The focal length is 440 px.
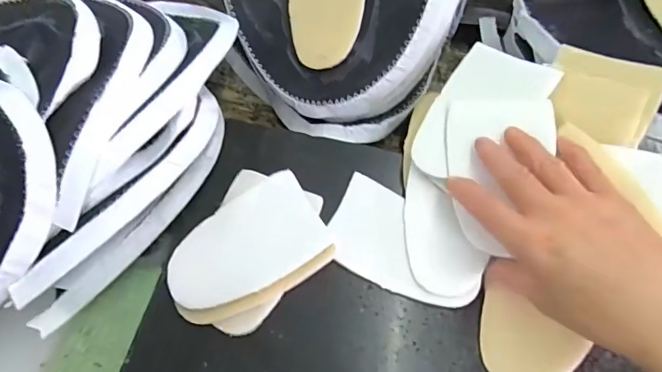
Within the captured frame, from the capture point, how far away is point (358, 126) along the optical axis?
0.369 m

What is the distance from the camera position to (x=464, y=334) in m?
0.302

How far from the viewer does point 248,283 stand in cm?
29.9

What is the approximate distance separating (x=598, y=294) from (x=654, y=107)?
0.151 metres

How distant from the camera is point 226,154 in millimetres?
347

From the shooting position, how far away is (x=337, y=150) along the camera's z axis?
14.13 inches

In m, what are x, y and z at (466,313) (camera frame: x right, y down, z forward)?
(0.090, 0.085, 0.306)

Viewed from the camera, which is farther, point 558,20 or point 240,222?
point 558,20

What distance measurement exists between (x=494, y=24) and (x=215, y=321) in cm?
38.2

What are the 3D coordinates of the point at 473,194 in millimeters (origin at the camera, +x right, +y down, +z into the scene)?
(91, 5, 286)

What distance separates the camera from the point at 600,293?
0.729ft

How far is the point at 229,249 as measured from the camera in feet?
0.995

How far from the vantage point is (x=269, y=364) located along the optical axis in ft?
0.965

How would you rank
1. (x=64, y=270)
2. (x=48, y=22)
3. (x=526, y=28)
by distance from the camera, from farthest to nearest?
(x=526, y=28) → (x=48, y=22) → (x=64, y=270)

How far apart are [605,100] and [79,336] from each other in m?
0.410

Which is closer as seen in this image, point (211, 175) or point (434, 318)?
point (434, 318)

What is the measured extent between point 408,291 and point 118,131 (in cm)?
22.2

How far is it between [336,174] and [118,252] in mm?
170

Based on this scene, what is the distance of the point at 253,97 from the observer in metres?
0.418

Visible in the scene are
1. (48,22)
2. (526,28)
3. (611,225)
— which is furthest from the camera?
(526,28)

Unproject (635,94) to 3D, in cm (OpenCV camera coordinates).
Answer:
(20.2, -6.2, 29.7)

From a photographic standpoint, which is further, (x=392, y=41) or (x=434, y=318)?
(x=392, y=41)

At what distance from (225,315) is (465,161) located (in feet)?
0.652
